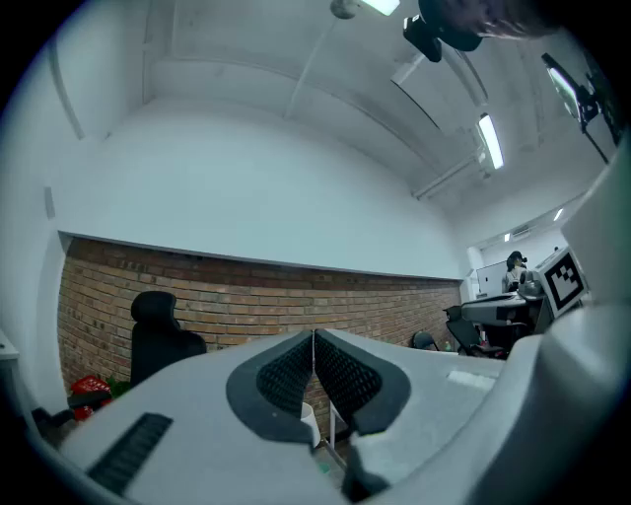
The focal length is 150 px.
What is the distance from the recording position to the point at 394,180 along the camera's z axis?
1982 millimetres

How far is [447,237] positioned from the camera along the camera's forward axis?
2.41 meters

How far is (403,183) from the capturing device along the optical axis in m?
2.12

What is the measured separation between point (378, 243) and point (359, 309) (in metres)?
0.61

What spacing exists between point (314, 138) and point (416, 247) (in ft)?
5.78

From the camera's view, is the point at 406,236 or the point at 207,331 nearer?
the point at 207,331

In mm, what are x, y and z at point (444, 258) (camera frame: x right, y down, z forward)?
(2109, 77, 2004)

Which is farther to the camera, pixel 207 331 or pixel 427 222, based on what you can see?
pixel 427 222

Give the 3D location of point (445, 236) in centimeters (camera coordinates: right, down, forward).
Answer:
(251.9, -34.9, 235.7)

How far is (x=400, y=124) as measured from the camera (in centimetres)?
144.5

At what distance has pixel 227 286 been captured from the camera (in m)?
0.82

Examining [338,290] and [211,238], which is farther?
[338,290]

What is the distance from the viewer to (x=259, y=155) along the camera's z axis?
1046 mm

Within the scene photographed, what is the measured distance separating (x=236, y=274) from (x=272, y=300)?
0.28 metres

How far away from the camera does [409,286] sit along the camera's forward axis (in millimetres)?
1576

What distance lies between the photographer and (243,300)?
838 millimetres

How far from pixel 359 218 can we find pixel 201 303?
1.34 metres
